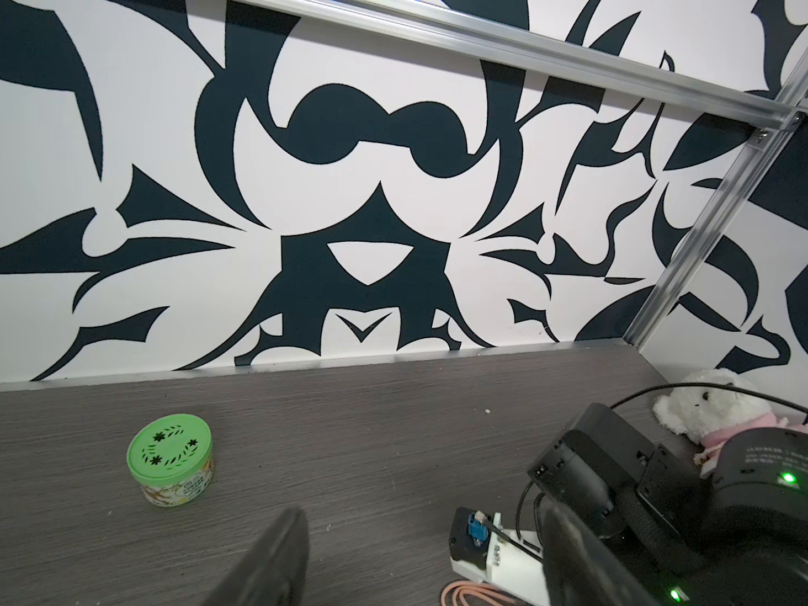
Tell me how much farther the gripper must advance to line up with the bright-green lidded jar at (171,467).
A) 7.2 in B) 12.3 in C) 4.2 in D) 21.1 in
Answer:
A
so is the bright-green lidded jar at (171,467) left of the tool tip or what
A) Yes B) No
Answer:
A
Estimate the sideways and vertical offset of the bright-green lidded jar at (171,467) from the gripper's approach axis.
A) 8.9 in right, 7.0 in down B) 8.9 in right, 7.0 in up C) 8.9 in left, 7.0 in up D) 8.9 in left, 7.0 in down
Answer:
D
